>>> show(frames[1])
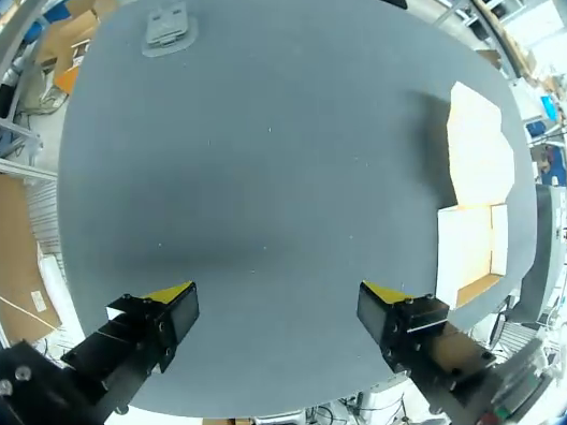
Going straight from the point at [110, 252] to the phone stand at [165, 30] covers 0.29 metres.
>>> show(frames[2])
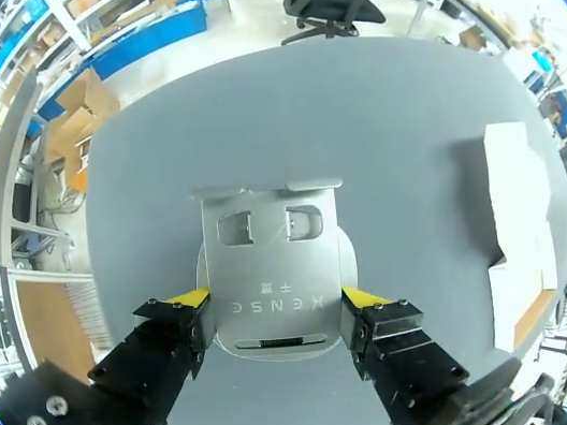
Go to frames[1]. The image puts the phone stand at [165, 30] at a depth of 0.19 metres.
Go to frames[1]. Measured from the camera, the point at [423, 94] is 0.28 metres away.
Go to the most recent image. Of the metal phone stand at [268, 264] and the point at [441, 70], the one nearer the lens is the metal phone stand at [268, 264].
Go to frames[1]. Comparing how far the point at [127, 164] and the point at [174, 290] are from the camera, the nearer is the point at [174, 290].
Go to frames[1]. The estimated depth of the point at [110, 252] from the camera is 0.20 metres.
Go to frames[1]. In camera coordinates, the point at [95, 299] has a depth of 0.19 metres.
